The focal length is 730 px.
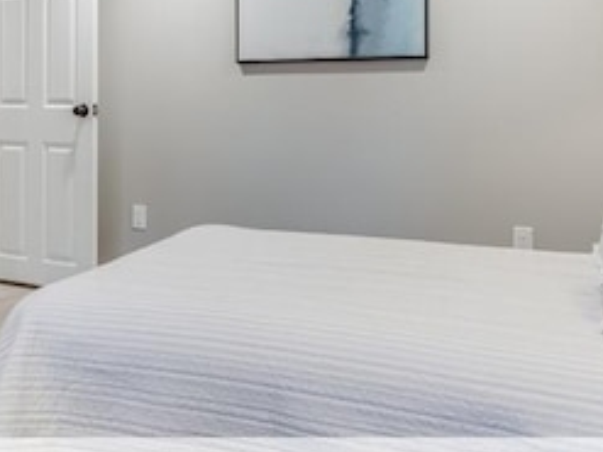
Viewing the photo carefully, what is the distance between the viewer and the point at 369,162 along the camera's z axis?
364 cm

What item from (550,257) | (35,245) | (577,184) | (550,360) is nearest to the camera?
(550,360)

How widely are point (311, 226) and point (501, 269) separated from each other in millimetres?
1859

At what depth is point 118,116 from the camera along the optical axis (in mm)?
4083

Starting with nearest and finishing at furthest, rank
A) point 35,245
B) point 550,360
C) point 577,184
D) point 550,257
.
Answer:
point 550,360 → point 550,257 → point 577,184 → point 35,245

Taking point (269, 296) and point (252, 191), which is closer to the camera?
point (269, 296)

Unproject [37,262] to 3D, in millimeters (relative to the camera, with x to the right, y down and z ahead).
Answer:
(-1495, 197, 4059)

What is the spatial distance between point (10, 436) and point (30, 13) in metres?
2.96

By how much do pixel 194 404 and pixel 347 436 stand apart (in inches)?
11.8

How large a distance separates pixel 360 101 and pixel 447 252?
1585 millimetres

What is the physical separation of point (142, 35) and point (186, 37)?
0.94 feet

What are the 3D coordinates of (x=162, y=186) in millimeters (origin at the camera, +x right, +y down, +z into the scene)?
(-791, -229, 4050)

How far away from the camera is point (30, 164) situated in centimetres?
399

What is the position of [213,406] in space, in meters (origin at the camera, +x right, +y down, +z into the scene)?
(-0.17, 0.34, 1.46)

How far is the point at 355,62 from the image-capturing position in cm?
358

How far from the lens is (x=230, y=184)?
3915 millimetres

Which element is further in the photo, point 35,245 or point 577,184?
point 35,245

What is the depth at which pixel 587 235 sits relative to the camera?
3357 millimetres

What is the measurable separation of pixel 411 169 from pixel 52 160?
1949mm

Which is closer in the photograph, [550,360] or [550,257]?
[550,360]

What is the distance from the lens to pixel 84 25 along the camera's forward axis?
12.1ft

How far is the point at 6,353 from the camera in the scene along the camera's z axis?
1580 millimetres

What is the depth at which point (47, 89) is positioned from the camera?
388 centimetres
